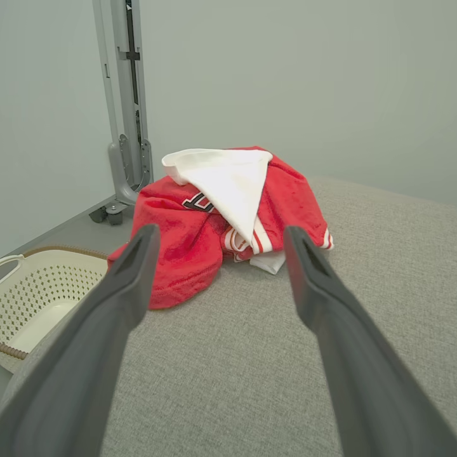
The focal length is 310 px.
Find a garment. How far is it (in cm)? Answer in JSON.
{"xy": [227, 198], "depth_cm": 29.5}
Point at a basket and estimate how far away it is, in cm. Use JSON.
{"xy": [7, 315], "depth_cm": 63.8}
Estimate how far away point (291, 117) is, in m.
0.773
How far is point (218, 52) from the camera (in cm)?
78.0
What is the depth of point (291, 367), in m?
0.225
